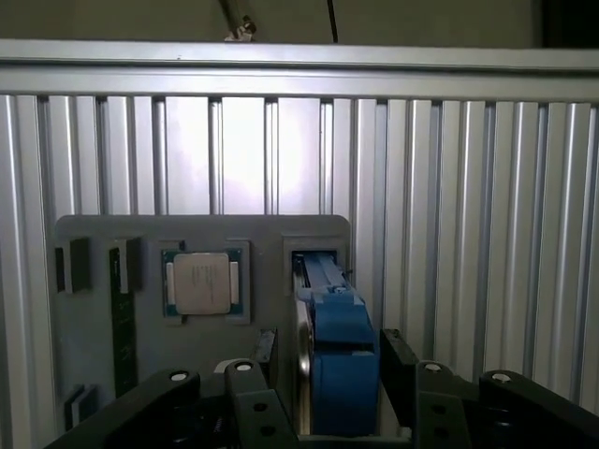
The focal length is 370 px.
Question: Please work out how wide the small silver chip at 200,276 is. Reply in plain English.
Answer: The small silver chip at 200,276 measures 37 millimeters across.

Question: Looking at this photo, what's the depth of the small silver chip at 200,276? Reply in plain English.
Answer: The small silver chip at 200,276 lies at roughly 245 millimeters from the camera.

